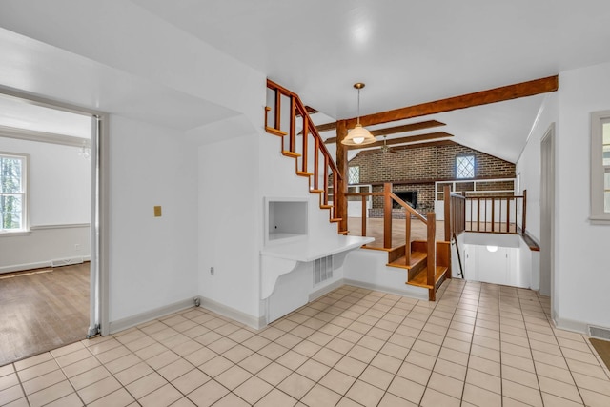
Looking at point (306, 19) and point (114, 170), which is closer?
point (306, 19)

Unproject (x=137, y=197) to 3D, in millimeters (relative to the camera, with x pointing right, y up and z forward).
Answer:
(-1788, 61, 2941)

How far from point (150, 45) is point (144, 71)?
0.64ft

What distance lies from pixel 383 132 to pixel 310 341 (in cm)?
572

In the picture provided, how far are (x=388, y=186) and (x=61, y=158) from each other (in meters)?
6.16

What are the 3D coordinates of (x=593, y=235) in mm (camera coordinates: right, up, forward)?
(2861, -322, 2730)

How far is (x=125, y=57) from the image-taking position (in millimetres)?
1852

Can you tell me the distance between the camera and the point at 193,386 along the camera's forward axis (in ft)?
6.42

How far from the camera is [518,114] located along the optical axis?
14.9 feet

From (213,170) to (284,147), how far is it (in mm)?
904

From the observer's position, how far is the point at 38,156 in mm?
5125

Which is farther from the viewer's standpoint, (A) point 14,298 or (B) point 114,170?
(A) point 14,298

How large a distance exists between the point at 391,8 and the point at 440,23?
48cm

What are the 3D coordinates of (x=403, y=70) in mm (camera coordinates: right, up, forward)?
(1034, 1399, 2885)

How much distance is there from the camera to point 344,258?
4277 millimetres

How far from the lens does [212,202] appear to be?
332 centimetres

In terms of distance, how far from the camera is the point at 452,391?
1894 millimetres

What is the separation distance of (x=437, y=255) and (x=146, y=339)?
4244mm

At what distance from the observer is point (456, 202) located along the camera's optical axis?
5566mm

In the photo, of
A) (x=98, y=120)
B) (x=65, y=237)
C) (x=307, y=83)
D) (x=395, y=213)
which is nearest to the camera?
(x=98, y=120)

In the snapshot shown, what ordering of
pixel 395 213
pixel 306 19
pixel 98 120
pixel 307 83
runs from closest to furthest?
pixel 306 19
pixel 98 120
pixel 307 83
pixel 395 213

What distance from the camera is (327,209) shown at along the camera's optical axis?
3.85 m

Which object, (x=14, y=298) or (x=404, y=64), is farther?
(x=14, y=298)
